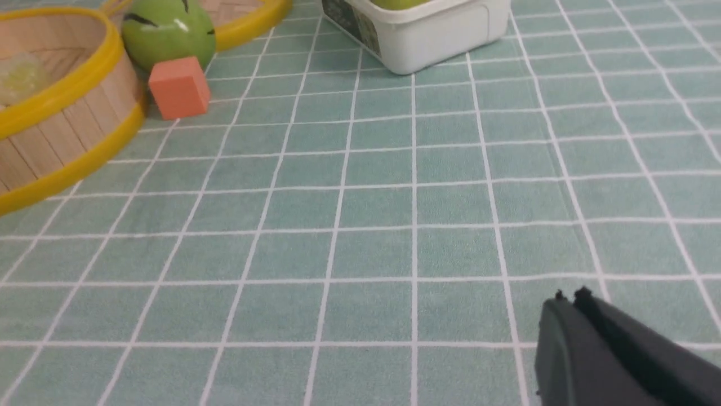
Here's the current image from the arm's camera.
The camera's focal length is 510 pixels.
Estimate depth: pixel x=628, y=45. Measure in cm. Format: JSON
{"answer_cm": 44}
What's the camera depth reading for pixel x=687, y=58, in cm? Format: JSON
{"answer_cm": 41}
Given pixel x=95, y=174 and pixel x=26, y=304, return the one farther from the camera. Format: JSON
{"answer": "pixel x=95, y=174"}
Pixel x=446, y=40 is how far from the camera, in cm? Format: JSON
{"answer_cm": 44}
Checking: how far is pixel x=381, y=122 from my camera right now, in cm? Format: JSON
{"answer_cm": 39}
Is distance camera to pixel x=519, y=17 smaller than 60 cm? Format: JSON
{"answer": true}
I need the actual distance from pixel x=26, y=304 to pixel x=95, y=174, not the on-screen one. Measure in cm. Format: JSON
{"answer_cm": 12}
